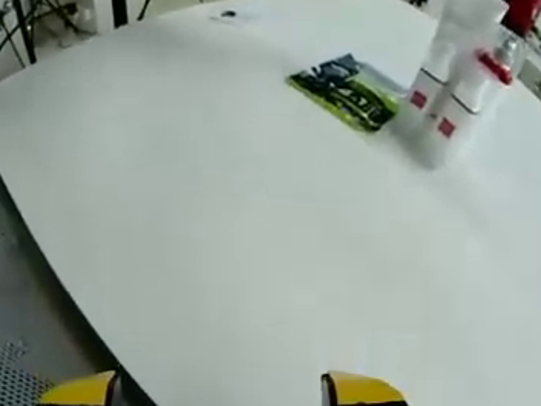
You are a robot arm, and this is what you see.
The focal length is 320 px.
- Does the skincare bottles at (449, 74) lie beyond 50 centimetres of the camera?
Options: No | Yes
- No
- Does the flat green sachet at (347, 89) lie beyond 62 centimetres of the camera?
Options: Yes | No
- No
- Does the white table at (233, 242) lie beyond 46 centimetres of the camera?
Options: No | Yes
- No
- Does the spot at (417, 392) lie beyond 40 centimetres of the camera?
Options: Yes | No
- No
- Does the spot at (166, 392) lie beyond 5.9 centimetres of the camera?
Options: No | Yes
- Yes
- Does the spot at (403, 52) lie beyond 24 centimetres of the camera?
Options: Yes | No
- Yes
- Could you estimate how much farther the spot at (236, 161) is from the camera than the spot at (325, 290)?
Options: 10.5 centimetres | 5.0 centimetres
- 5.0 centimetres
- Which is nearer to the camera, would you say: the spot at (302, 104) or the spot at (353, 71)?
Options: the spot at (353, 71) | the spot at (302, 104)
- the spot at (302, 104)
